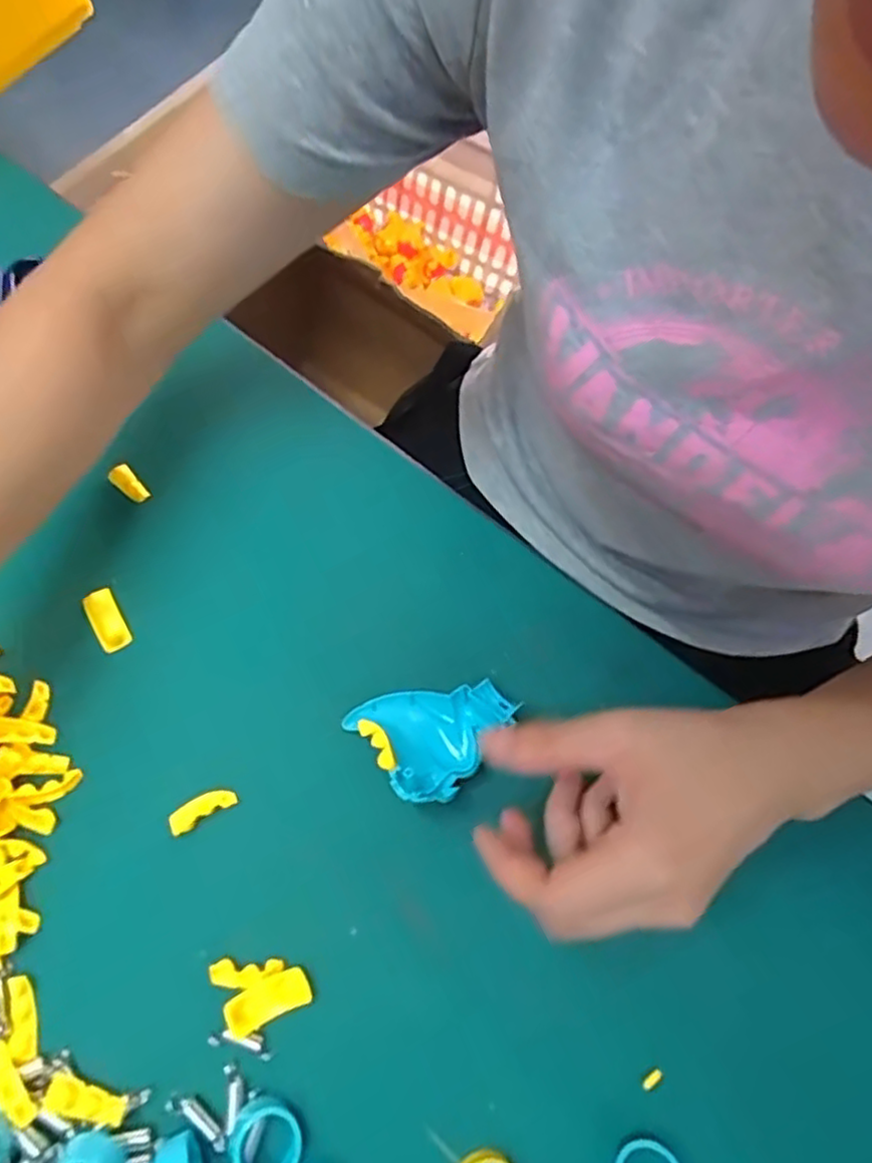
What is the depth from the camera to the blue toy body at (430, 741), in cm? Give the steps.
Edge pixels: (399, 798), (515, 704)
True span parallel to the image plane ≈ 6.9 cm
Span in pixels = √((515 − 399)² + (798 − 704)²) = 149 px
Focal length ≈ 680 px
Depth = focal length × true span ÷ span in pixels = 680 × 6.9 ÷ 149 = 31.5 cm
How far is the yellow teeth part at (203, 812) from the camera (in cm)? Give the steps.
Edge pixels: (169, 831), (235, 792)
True span parallel to the image plane ≈ 3.4 cm
Span in pixels = √((235 − 169)² + (831 − 792)²) = 77 px
Depth = focal length × true span ÷ span in pixels = 680 × 3.4 ÷ 77 = 30.0 cm
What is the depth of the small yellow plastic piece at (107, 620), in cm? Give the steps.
Edge pixels: (92, 591), (121, 651)
True span parallel to the image plane ≈ 3.3 cm
Span in pixels = √((121 − 92)² + (651 − 591)²) = 67 px
Depth = focal length × true span ÷ span in pixels = 680 × 3.3 ÷ 67 = 33.5 cm
